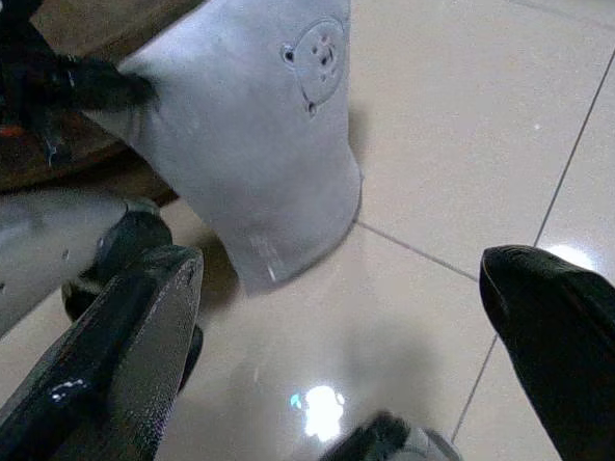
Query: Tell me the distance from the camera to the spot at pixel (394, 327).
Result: 608 millimetres
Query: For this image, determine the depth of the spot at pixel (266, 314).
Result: 629 millimetres
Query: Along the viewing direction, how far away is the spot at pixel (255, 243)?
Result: 539 millimetres
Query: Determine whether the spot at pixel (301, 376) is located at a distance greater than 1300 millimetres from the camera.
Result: Nope
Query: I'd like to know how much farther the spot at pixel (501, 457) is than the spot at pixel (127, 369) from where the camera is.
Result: 458 millimetres
